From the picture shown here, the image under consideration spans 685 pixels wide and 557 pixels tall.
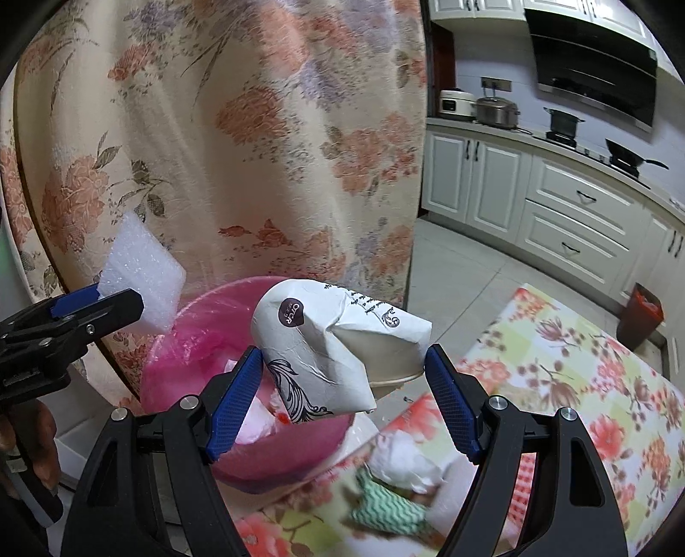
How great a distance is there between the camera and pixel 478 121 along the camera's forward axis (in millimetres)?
1336

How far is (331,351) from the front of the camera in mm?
101

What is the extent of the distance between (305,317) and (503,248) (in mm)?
1777

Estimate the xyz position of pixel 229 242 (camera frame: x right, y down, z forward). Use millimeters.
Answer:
(-153, -55, 328)

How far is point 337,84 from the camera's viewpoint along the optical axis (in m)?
0.299

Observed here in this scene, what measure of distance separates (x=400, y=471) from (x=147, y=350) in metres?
0.312

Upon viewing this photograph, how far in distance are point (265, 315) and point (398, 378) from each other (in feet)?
0.225

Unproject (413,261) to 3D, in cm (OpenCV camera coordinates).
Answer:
(41.6, -13.0, 154.0)

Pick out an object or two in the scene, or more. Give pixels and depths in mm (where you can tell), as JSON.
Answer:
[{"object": "crushed white paper cup", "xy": [334, 343], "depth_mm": 103}, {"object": "red liner", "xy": [642, 315]}, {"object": "white crumpled wad", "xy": [407, 467], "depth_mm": 174}, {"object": "bench", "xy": [578, 386]}]

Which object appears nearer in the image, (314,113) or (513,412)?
(513,412)

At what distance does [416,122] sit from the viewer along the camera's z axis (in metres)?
0.426

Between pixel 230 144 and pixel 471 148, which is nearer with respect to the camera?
pixel 230 144

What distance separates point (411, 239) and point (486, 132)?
4.035 feet

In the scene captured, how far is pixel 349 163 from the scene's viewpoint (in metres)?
0.383

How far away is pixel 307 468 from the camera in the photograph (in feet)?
0.762

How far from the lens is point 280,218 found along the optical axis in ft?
1.050

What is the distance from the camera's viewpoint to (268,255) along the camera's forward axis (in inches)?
13.97

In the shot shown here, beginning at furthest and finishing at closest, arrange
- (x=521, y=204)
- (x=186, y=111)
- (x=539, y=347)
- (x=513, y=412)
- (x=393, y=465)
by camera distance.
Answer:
(x=521, y=204), (x=539, y=347), (x=186, y=111), (x=393, y=465), (x=513, y=412)
